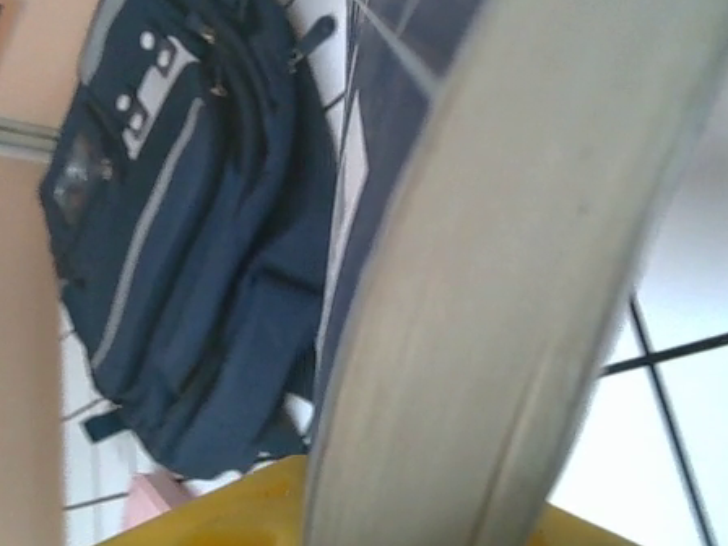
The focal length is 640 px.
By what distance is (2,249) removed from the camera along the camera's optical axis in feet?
2.718

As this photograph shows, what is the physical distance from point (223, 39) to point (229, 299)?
19.2cm

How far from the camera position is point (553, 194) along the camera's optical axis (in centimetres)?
4.5

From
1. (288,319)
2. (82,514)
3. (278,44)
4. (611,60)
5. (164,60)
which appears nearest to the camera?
(611,60)

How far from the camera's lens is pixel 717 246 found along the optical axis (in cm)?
22.9

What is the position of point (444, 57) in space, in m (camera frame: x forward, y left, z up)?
(0.048, -0.006, 0.016)

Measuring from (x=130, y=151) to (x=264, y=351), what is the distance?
265 millimetres

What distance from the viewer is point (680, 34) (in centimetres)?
4.2

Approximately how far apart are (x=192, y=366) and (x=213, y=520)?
1.029 feet

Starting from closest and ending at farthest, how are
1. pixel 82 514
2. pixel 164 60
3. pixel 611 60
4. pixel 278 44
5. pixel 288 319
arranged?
1. pixel 611 60
2. pixel 288 319
3. pixel 278 44
4. pixel 164 60
5. pixel 82 514

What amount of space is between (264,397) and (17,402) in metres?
0.557

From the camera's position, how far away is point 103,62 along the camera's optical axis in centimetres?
57.5

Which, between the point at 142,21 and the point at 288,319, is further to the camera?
the point at 142,21

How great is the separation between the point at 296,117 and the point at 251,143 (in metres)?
0.036

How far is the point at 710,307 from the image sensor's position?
23.0 centimetres

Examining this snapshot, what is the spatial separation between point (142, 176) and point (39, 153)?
1.728 ft

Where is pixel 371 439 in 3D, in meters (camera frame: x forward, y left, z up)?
(0.049, -0.001, -0.013)

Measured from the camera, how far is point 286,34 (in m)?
0.414

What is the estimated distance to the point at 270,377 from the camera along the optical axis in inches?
14.12

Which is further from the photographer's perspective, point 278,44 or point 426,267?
point 278,44

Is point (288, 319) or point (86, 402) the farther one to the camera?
point (86, 402)

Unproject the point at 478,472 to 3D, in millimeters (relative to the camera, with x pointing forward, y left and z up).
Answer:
(49, -9, -15)

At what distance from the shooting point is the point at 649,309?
9.69 inches
